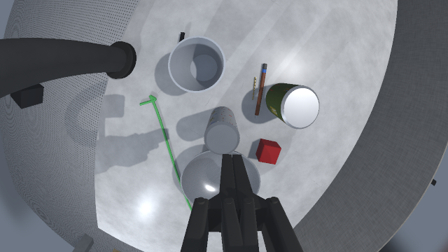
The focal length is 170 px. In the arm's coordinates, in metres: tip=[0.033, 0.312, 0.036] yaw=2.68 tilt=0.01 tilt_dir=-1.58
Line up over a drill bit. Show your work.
Drill bit: at (254, 87)
Spot straight below the gripper: (228, 132)
Offset right in the picture ≈ 0.057 m
Offset up in the picture ≈ 0.060 m
Picture right, in the arm's axes = (cos(yaw), sin(yaw)) = (cos(2.68), sin(2.68)) = (-0.895, 0.445)
Picture up, in the arm's axes = (-sin(yaw), cos(yaw)) = (-0.445, -0.895)
Move = offset right × picture right + offset up × picture up = 0.057 × (-0.895, 0.445) + 0.060 × (-0.445, -0.895) = (-0.078, -0.028) m
New position = tip + move = (0.033, 0.312) + (-0.078, -0.028) = (-0.045, 0.284) m
Distance to move = √((-0.078)² + (-0.028)²) = 0.083 m
Lined up to begin with (within 0.02 m)? 0.083 ≥ 0.02, so no
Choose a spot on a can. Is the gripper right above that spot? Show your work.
Can: at (222, 132)
Spot straight below the gripper: (228, 132)
Offset right in the picture ≈ -0.008 m
Offset up in the picture ≈ 0.001 m
Picture right, in the arm's axes = (cos(yaw), sin(yaw)) = (cos(2.68), sin(2.68)) = (-0.895, 0.445)
Picture up, in the arm's axes = (-sin(yaw), cos(yaw)) = (-0.445, -0.895)
Move = offset right × picture right + offset up × picture up = -0.008 × (-0.895, 0.445) + 0.001 × (-0.445, -0.895) = (0.007, -0.004) m
New position = tip + move = (0.033, 0.312) + (0.007, -0.004) = (0.040, 0.308) m
Distance to move = √(0.007² + (-0.004)²) = 0.008 m
Lined up (within 0.02 m)? 0.008 < 0.02, so yes
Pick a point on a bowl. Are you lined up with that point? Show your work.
Bowl: at (208, 176)
Spot straight below the gripper: (228, 132)
Offset right in the picture ≈ -0.042 m
Offset up in the picture ≈ -0.160 m
Picture right, in the arm's axes = (cos(yaw), sin(yaw)) = (cos(2.68), sin(2.68)) = (-0.895, 0.445)
Picture up, in the arm's axes = (-sin(yaw), cos(yaw)) = (-0.445, -0.895)
Move = offset right × picture right + offset up × picture up = -0.042 × (-0.895, 0.445) + (-0.160) × (-0.445, -0.895) = (0.109, 0.125) m
New position = tip + move = (0.033, 0.312) + (0.109, 0.125) = (0.142, 0.437) m
Distance to move = √(0.109² + 0.125²) = 0.166 m
Lined up (within 0.02 m)? 0.166 ≥ 0.02, so no
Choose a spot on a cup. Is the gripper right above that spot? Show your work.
Cup: at (196, 64)
Spot straight below the gripper: (228, 132)
Offset right in the picture ≈ -0.065 m
Offset up in the picture ≈ 0.106 m
Picture right, in the arm's axes = (cos(yaw), sin(yaw)) = (cos(2.68), sin(2.68)) = (-0.895, 0.445)
Picture up, in the arm's axes = (-sin(yaw), cos(yaw)) = (-0.445, -0.895)
Move = offset right × picture right + offset up × picture up = -0.065 × (-0.895, 0.445) + 0.106 × (-0.445, -0.895) = (0.011, -0.124) m
New position = tip + move = (0.033, 0.312) + (0.011, -0.124) = (0.044, 0.188) m
Distance to move = √(0.011² + (-0.124)²) = 0.124 m
Lined up (within 0.02 m)? 0.124 ≥ 0.02, so no
